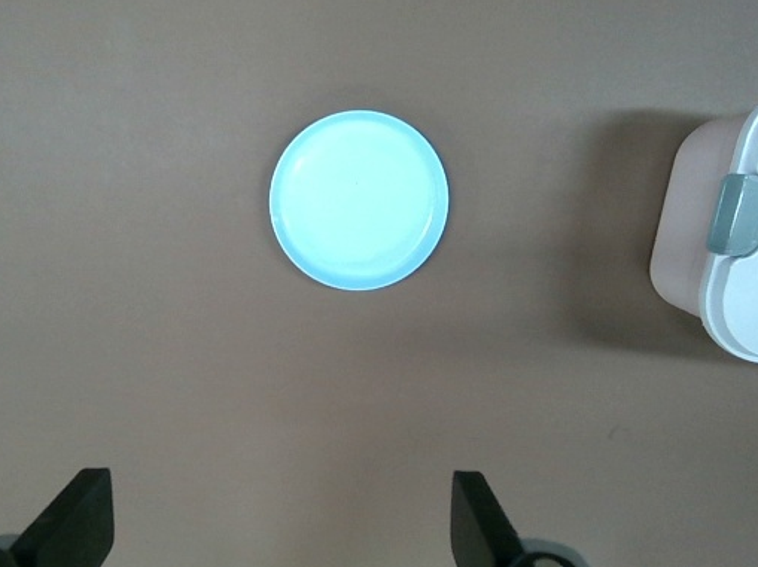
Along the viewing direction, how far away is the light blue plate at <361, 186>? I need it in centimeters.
61.2
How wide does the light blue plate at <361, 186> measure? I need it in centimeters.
18.5
